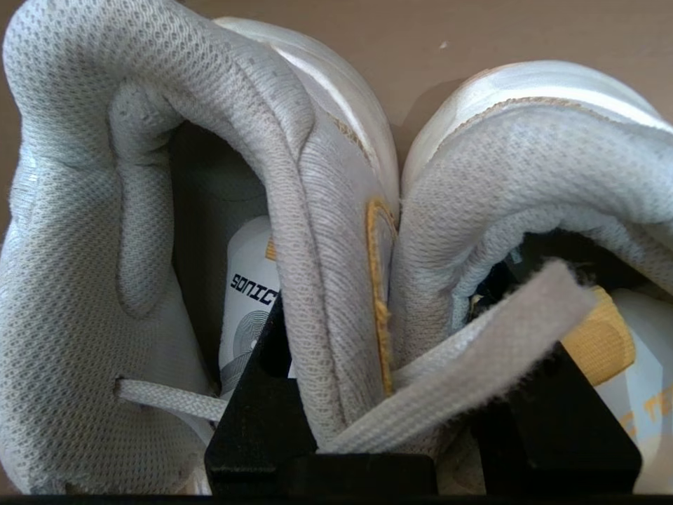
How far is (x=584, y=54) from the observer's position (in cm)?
15.5

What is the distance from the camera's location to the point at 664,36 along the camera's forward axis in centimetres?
14.9

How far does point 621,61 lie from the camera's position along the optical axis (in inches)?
5.99

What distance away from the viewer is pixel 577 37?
155 millimetres

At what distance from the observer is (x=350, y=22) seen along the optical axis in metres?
0.168

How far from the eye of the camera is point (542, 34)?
15.7cm

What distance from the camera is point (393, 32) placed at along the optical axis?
0.166 metres

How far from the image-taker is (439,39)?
16.3cm
